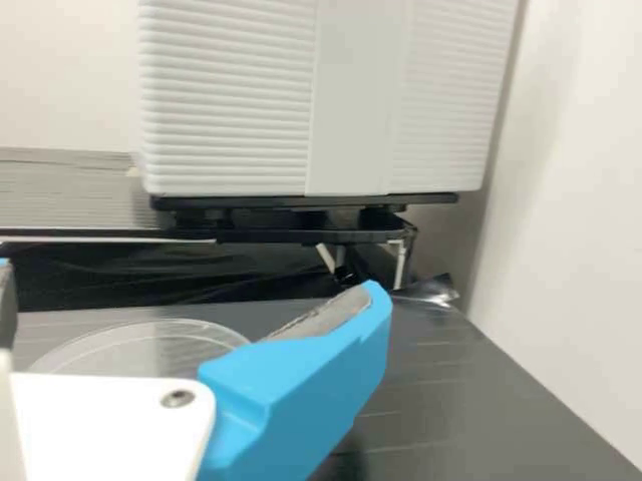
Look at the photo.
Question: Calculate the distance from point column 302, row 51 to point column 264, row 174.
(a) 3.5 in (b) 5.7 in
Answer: (a)

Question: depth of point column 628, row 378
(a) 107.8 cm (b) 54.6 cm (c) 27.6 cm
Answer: (c)

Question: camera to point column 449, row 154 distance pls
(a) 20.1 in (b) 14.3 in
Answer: (b)

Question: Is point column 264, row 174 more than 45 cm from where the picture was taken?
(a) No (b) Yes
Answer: (a)

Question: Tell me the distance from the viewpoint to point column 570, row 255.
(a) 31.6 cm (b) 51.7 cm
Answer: (a)

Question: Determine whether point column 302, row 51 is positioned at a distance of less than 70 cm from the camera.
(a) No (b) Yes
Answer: (b)

